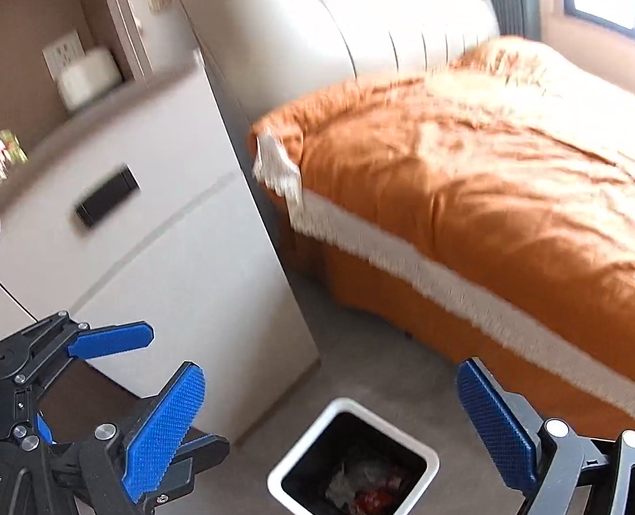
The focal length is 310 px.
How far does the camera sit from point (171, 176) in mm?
326

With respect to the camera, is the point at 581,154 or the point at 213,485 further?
the point at 213,485

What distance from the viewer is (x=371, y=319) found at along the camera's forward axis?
0.901 meters

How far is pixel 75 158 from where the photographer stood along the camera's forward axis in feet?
0.754

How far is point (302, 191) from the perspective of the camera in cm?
60.1

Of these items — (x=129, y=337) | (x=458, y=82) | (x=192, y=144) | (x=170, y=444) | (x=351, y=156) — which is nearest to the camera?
(x=170, y=444)

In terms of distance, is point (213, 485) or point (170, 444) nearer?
point (170, 444)

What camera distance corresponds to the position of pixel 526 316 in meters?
0.382

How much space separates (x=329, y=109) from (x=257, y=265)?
0.373 meters

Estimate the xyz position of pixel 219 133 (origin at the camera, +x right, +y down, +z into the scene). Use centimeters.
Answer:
(-12.0, -15.2, 34.8)

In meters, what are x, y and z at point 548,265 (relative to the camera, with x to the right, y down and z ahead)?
(0.310, 0.006, 0.339)

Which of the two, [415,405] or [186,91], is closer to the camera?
[186,91]

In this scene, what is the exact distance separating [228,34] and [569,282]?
728 millimetres

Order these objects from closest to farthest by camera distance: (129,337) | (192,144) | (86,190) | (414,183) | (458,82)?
(129,337)
(86,190)
(192,144)
(414,183)
(458,82)

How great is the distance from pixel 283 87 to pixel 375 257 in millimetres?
402

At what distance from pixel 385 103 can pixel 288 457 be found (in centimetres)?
78.0

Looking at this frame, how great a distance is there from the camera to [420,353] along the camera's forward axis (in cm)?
79.2

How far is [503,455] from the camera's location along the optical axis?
0.211 ft

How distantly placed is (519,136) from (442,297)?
0.398 meters

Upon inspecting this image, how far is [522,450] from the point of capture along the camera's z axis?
56mm

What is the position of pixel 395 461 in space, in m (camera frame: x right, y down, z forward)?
(0.159, 0.422, 0.537)

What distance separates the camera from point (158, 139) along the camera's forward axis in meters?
0.294
